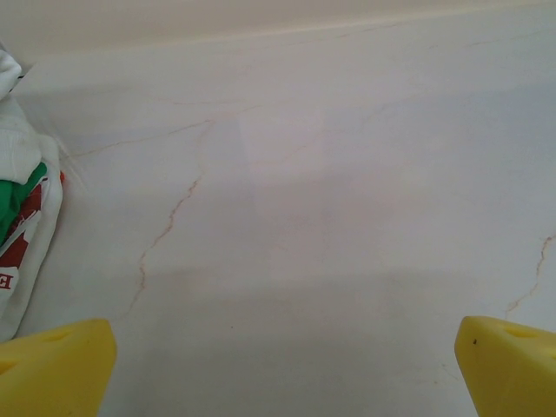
Comparing how far the point at [102, 85] and the point at [93, 237] are from the camera, the farther is the point at [102, 85].
In this image, the depth of the point at [326, 61] is roughly 33 centimetres.
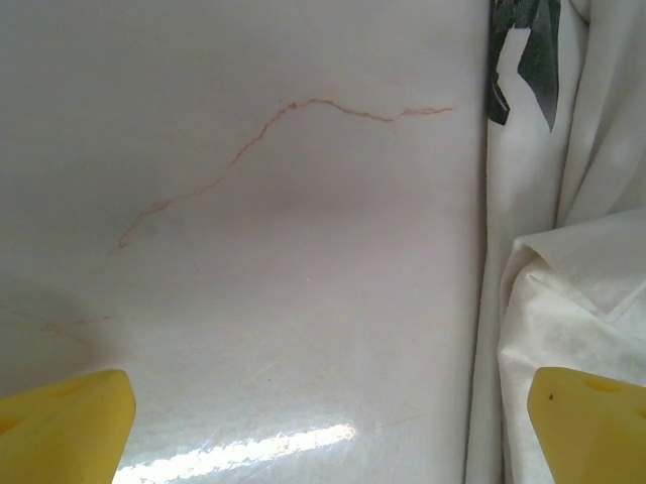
Comparing how far the point at [164, 126] and the point at [471, 341] are from the camera, the farther is the point at [471, 341].
In this image, the depth of the point at [498, 458] is roughly 18 centimetres.
